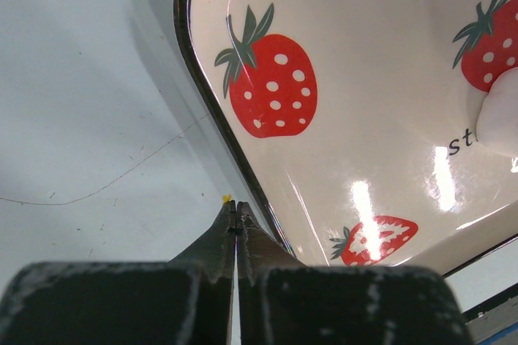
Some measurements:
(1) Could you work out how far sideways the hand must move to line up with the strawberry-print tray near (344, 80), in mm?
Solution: 52 mm right or so.
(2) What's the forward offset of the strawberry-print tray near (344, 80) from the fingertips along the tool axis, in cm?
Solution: Approx. 5.0 cm.
